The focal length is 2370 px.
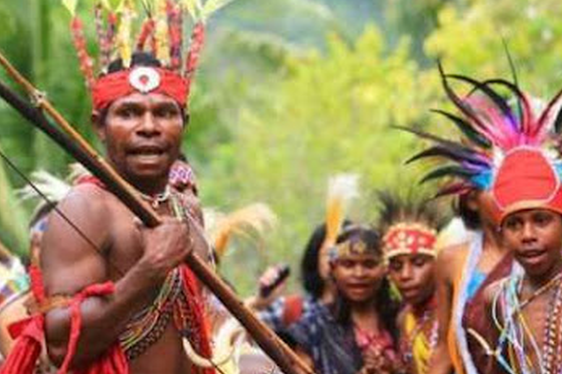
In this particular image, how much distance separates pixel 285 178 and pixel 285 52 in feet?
40.8

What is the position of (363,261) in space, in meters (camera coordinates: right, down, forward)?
(0.41, 0.37, 11.93)

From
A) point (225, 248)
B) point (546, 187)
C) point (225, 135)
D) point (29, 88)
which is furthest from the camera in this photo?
point (225, 135)

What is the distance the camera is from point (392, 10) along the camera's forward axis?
4457 cm

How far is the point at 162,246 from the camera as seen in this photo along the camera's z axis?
7.58 meters

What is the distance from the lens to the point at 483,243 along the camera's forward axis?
11.0 meters

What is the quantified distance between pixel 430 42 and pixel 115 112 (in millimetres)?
18088

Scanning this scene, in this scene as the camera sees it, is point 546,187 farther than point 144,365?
Yes

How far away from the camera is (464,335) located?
1066 centimetres

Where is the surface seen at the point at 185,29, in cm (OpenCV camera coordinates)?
(-35, -58, 871)

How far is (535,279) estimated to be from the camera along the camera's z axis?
371 inches

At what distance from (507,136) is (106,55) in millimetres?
2204

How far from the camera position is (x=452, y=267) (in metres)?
10.9

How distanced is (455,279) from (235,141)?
23987mm

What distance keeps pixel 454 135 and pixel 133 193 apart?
1431 centimetres

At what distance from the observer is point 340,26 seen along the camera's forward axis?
44073 millimetres

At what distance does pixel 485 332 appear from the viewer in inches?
397

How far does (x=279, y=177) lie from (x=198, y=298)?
868 inches

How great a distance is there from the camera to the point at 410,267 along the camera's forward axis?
39.5 ft

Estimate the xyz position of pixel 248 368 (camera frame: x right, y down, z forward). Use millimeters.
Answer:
(-129, 723, 9455)

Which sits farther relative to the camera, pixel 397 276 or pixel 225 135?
pixel 225 135

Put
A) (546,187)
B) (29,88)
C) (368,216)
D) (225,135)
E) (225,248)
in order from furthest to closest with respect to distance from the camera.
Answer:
1. (225,135)
2. (368,216)
3. (225,248)
4. (546,187)
5. (29,88)

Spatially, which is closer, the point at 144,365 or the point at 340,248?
the point at 144,365
